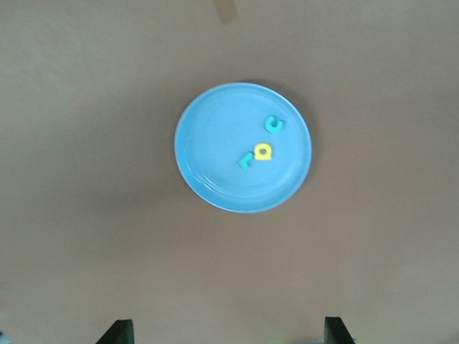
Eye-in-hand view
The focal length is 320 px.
Width-wise, the blue plate comes in at 7.7 inches.
The camera sees the blue plate at a depth of 18.5 inches.
